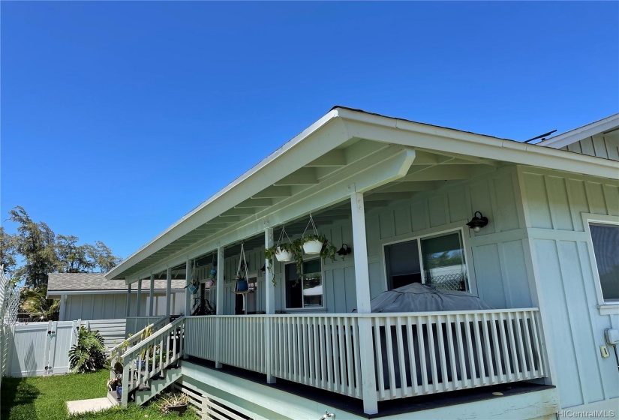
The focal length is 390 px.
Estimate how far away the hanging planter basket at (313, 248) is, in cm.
498.4
